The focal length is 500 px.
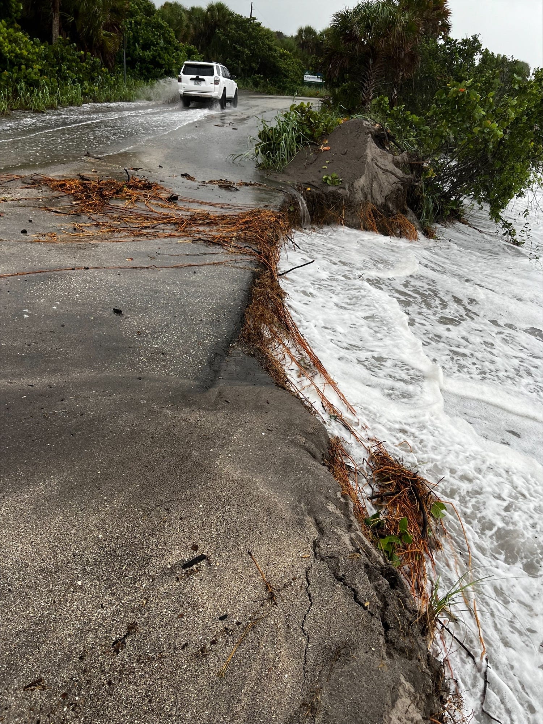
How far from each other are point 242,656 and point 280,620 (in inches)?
6.2

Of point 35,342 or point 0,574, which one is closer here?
point 0,574

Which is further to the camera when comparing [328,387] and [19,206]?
[19,206]

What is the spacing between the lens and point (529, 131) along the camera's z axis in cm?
836

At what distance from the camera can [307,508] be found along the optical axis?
6.24 feet

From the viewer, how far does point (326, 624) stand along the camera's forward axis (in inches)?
58.7

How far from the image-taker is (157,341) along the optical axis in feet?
9.66

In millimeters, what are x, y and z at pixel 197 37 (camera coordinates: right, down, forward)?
(-4723, -20779, 31812)

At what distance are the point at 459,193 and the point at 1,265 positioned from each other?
27.4 feet

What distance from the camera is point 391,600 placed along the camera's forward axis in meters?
1.67

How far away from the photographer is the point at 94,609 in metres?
1.43

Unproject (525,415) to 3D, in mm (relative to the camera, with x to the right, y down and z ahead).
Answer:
(1905, 398, 3729)

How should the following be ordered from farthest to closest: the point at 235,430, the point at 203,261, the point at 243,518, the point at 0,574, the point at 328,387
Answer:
the point at 203,261
the point at 328,387
the point at 235,430
the point at 243,518
the point at 0,574

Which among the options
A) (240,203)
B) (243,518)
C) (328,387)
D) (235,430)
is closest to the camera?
(243,518)

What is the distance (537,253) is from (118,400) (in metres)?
8.69

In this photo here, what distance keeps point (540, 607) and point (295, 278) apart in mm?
3401

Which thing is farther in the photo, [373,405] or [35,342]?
[373,405]

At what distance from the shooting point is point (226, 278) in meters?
3.84

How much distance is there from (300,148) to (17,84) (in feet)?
27.8

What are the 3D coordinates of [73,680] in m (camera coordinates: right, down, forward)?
(-0.50, 0.80, 1.26)

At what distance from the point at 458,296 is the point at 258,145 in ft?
13.9

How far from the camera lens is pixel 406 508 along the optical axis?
239cm

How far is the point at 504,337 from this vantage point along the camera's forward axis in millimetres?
5016
